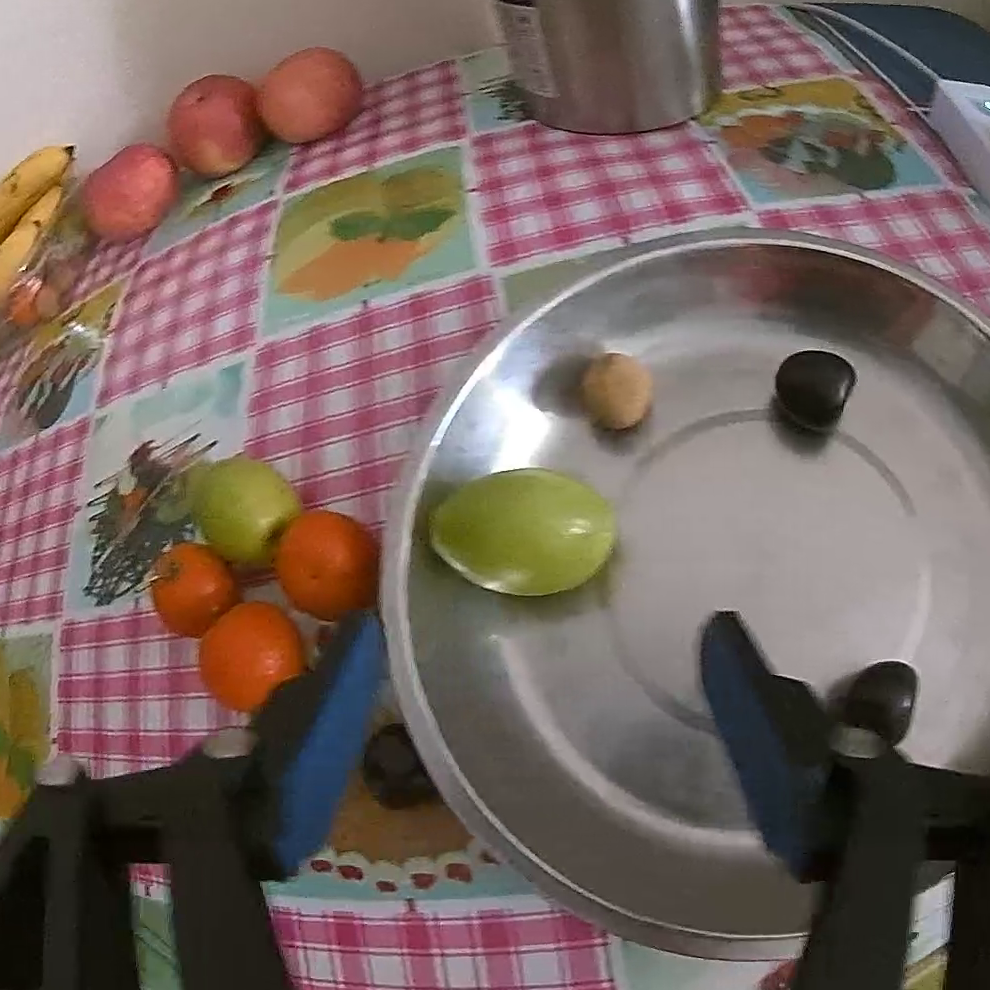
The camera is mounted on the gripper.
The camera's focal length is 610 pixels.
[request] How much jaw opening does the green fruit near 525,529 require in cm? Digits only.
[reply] 3.7
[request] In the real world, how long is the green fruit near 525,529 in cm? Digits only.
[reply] 5.6
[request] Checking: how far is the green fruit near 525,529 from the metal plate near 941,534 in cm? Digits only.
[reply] 14.3
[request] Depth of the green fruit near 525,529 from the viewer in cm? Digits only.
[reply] 17.3
